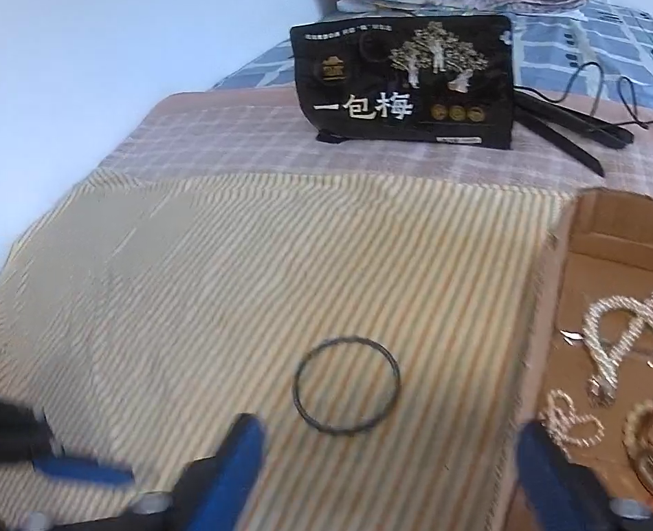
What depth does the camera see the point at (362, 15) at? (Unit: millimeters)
Its depth is about 1059 mm.

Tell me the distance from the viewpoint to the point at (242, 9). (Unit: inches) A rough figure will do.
About 34 in from the camera.

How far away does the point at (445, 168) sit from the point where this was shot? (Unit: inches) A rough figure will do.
Estimated at 16 in.

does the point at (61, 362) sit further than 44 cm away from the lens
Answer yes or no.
no

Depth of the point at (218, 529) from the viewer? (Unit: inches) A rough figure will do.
3 in.

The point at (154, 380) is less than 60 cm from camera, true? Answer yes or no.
yes

